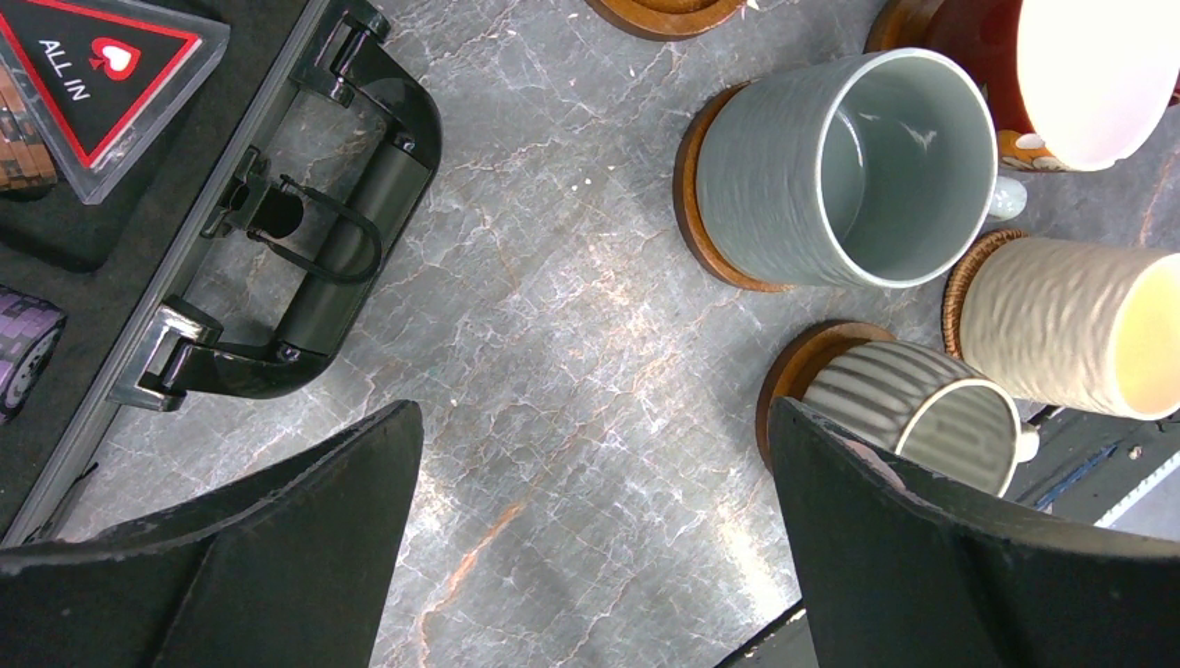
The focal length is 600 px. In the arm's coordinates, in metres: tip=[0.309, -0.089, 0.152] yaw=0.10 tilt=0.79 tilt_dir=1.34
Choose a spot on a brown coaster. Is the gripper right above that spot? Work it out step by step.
Brown coaster: pixel (685, 181)
Going straight down, the gripper lands at: (498, 334)
Error right in the picture: about 0.092 m
Error up in the picture: about 0.071 m
Picture right, in the arm's axes = (cos(yaw), sin(yaw)) = (cos(0.10), sin(0.10)) = (0.995, 0.100)
Picture up, in the arm's axes = (-sin(yaw), cos(yaw)) = (-0.100, 0.995)
Move = error right * picture right + error up * picture up = 0.092 * (0.995, 0.100) + 0.071 * (-0.100, 0.995) = (0.084, 0.080) m
Goal = tip + move = (0.309, -0.089) + (0.084, 0.080) = (0.393, -0.009) m
Distance to move = sqrt(0.084^2 + 0.080^2) = 0.116 m
Lined up (within 0.02 m)? 0.116 >= 0.02, so no
